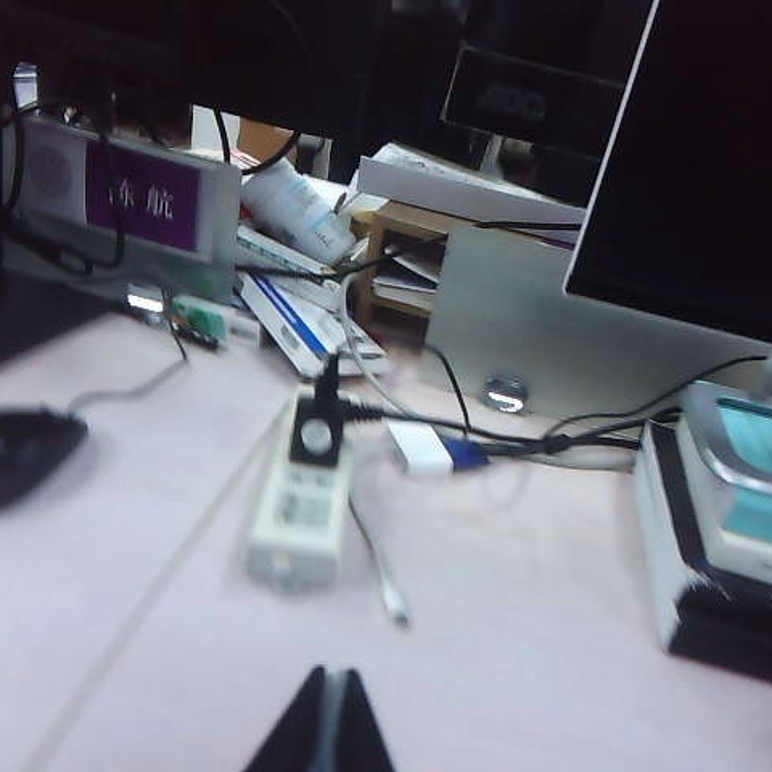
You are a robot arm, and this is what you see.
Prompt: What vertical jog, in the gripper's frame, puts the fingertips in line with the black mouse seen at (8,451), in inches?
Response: Down 7.1 inches

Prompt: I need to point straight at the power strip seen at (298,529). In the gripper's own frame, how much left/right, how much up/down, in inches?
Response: Left 2.3 inches, down 8.4 inches

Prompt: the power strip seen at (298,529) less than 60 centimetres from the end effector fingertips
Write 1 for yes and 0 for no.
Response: 1

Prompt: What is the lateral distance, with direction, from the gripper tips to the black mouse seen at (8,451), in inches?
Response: Left 9.6 inches

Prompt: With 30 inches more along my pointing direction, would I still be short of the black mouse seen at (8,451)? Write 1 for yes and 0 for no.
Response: 0

